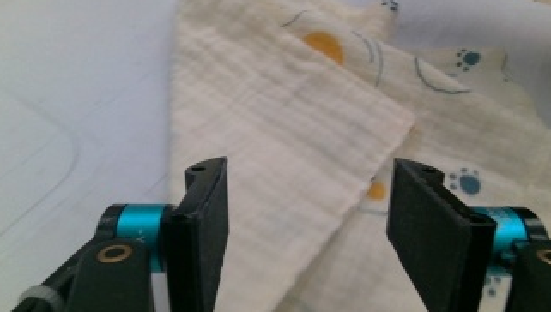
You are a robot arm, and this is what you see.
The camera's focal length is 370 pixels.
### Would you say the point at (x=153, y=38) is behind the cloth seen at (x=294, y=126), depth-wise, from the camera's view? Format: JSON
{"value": true}

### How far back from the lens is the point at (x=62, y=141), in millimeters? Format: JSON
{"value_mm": 185}

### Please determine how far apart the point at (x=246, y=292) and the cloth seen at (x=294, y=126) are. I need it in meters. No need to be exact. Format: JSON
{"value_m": 0.10}

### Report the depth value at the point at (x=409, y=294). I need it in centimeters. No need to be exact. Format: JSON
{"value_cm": 15}

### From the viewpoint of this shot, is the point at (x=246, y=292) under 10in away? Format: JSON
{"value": true}

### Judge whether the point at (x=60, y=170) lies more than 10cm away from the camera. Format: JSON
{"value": true}

